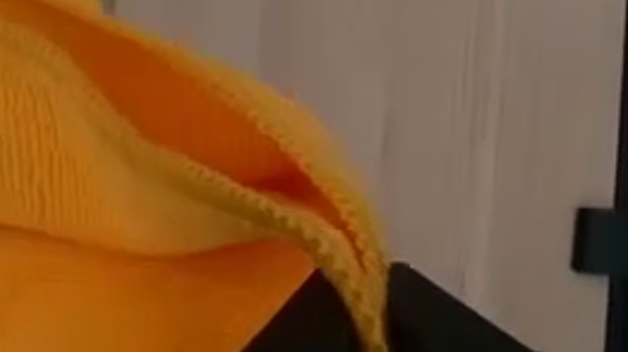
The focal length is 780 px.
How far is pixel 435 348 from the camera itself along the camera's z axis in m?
0.08

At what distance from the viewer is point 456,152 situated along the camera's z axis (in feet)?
0.92

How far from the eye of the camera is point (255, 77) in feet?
0.81

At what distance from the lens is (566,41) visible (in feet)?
0.98

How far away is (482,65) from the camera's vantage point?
284mm

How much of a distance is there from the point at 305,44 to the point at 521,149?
9.4 centimetres

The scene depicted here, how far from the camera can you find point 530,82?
0.959 ft

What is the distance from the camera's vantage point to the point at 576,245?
30.0cm

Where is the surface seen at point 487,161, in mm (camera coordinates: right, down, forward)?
(63, -5, 285)

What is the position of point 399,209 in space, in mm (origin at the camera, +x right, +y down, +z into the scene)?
(29, 12, 270)

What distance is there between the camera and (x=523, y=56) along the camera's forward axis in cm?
29.1

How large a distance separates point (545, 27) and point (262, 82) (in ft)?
0.39

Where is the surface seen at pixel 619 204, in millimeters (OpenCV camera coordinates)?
(121, 11, 308)

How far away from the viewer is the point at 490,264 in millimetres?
286

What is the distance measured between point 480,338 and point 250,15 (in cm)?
18.5
